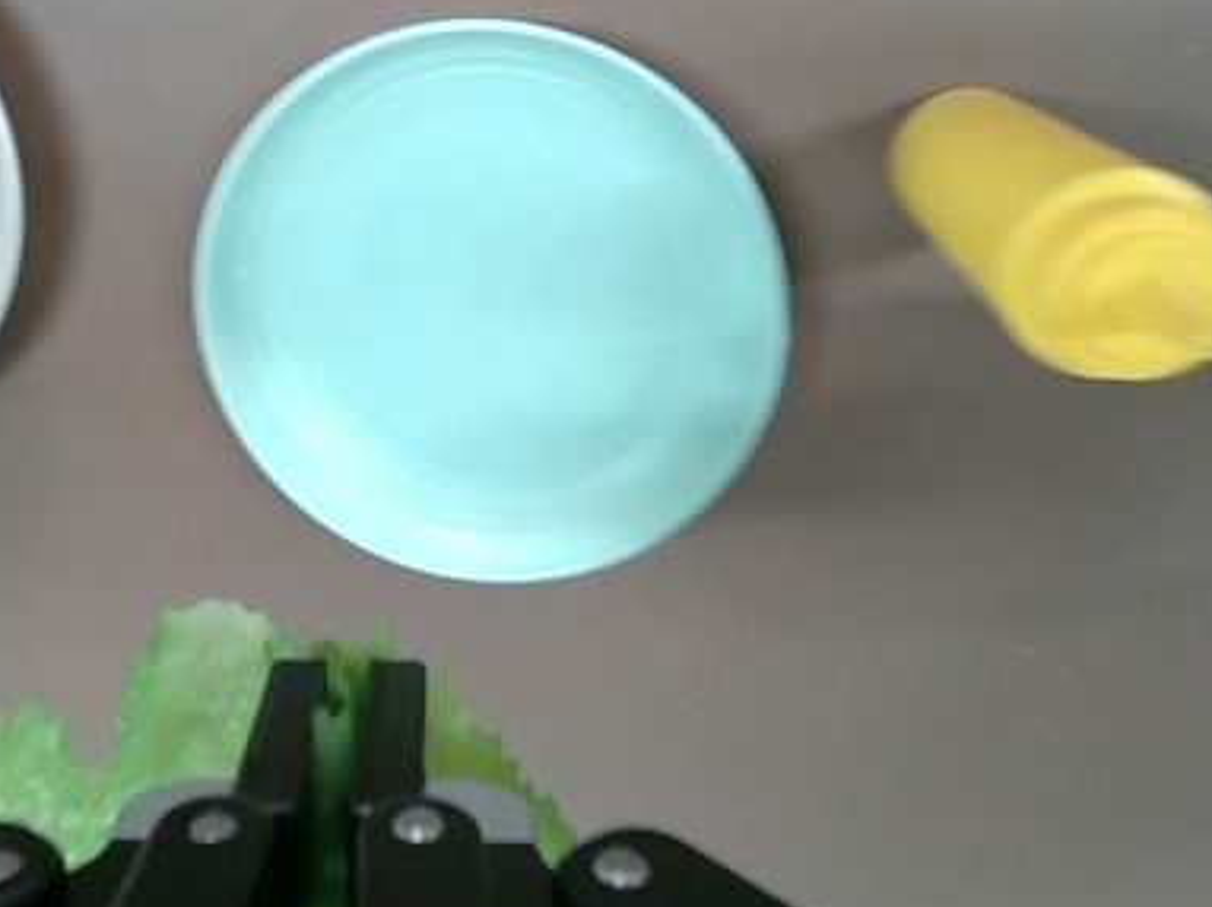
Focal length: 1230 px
Question: Would the lettuce survive a crop that discards the left half of the image?
Answer: no

Question: Would panning the wrist camera slightly right bring the lettuce nearer the image centre?
Answer: no

Question: With y growing downward, would a filter keeping objects whose y is smaller than the y of the yellow squeeze bottle near (1105, 261) keep the lettuce?
Answer: no

Question: For someone standing behind the camera and looking the same way, is the yellow squeeze bottle near (1105, 261) to their left or right?
Answer: right

